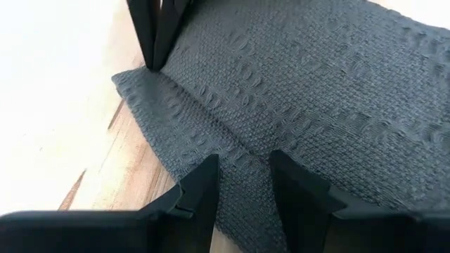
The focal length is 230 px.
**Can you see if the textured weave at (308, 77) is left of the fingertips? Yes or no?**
no

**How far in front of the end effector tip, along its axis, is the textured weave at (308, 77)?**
Approx. 16 millimeters.

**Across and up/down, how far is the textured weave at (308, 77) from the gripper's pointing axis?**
30 millimeters right, 41 millimeters up.

